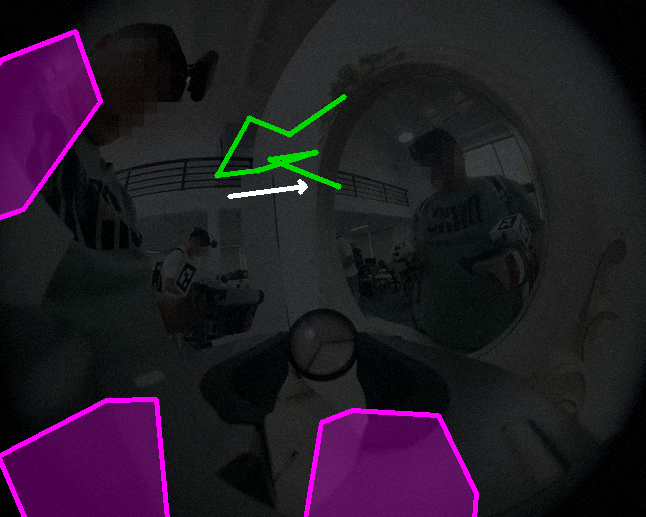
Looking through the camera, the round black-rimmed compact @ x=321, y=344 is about 10.0 cm away.
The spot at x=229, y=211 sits 301.2 cm from the camera.
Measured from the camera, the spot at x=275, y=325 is 108.1 cm away.
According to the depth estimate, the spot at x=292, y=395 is 36.0 cm from the camera.
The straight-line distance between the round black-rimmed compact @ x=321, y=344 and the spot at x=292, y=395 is 44.6 cm.
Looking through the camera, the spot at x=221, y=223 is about 290.8 cm away.
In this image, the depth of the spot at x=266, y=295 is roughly 106.5 cm.
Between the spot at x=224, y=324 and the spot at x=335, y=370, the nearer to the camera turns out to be the spot at x=335, y=370.
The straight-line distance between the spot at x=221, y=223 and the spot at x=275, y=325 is 285.6 cm.
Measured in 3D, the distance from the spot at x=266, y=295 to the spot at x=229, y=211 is 285.8 cm.
